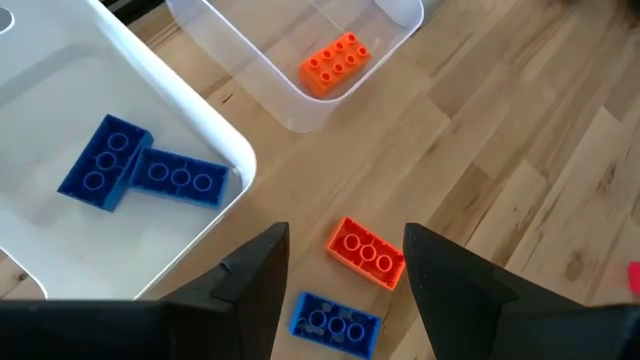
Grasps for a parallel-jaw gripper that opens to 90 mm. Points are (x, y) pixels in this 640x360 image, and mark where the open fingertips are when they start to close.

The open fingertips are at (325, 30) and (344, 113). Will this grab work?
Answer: No

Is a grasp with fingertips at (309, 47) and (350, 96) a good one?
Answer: No

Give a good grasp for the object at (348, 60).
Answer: [[288, 77], [373, 62]]

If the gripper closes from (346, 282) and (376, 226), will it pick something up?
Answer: Yes

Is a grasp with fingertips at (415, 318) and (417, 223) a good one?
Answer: No

